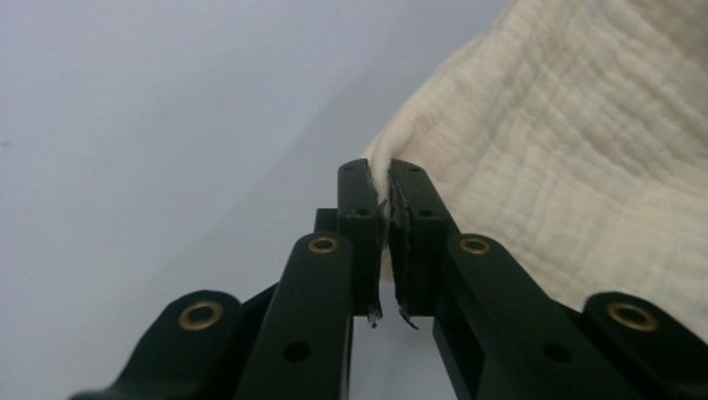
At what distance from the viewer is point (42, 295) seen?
148mm

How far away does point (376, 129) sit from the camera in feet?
0.64

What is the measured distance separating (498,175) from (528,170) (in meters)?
0.01

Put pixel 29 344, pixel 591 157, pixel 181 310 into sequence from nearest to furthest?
1. pixel 181 310
2. pixel 29 344
3. pixel 591 157

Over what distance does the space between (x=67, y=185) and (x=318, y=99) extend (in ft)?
0.42

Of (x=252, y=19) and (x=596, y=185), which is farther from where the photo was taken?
(x=252, y=19)

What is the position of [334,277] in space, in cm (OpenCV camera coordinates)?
(-0.3, 1.5, 6.8)

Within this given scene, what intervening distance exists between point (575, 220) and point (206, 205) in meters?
0.17

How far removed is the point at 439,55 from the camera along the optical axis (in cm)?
22.1

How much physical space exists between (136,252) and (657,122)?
248 mm

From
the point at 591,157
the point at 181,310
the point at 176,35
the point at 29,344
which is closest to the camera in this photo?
the point at 181,310

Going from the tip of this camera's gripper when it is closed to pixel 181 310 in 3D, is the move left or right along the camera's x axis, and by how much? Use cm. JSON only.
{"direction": "left", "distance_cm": 4.0}

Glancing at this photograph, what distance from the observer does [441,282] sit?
8.0 cm

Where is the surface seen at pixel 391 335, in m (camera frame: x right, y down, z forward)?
(0.017, 0.059, 0.155)

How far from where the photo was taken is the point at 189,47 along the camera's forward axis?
20.4 cm

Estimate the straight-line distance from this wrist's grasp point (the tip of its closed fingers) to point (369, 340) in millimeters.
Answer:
67

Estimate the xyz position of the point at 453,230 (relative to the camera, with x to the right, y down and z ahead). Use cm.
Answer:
(2.3, 0.7, 8.3)

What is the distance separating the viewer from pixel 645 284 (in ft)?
0.47

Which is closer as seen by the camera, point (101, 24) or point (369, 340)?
point (369, 340)

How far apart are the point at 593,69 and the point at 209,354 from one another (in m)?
0.20

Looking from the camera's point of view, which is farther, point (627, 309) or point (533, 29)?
point (533, 29)

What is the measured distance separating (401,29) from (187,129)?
0.463 ft

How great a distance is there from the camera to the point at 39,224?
0.521 ft

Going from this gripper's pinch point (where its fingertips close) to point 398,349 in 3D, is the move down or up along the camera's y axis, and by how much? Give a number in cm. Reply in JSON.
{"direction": "down", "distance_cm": 5.7}

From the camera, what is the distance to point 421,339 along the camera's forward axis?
0.16 meters

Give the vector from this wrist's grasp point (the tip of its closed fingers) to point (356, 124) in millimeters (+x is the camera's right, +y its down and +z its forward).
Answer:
(-8, -47, 82)

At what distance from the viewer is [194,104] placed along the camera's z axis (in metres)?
0.19
